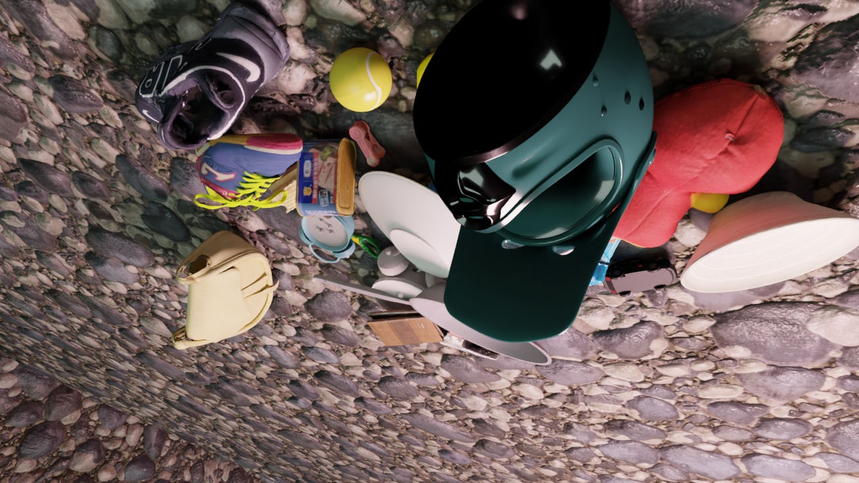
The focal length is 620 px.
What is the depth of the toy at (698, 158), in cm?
60.2
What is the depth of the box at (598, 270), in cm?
76.1
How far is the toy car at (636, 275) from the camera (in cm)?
78.5
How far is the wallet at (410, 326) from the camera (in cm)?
97.0
